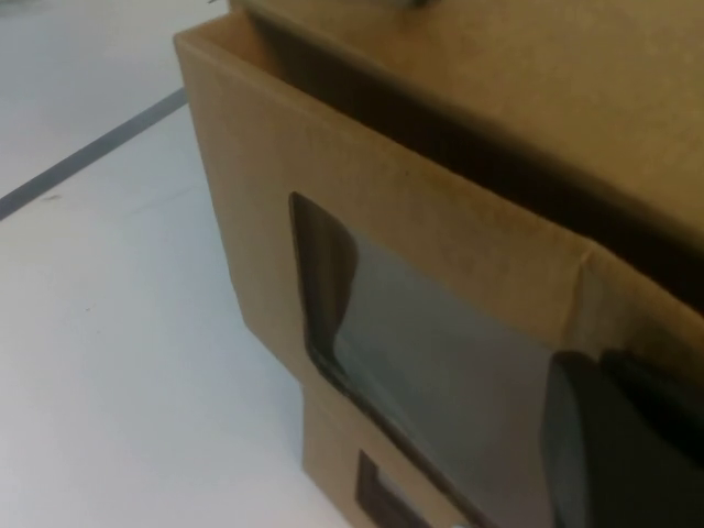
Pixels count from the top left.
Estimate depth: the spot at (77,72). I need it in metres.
0.796
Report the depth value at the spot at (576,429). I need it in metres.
0.096
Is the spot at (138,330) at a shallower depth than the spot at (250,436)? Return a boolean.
False
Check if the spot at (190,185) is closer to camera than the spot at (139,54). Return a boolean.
True
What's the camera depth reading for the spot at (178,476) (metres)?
0.406
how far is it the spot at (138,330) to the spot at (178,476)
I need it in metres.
0.132
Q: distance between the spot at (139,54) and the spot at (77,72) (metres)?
0.075
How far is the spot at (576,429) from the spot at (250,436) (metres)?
0.348
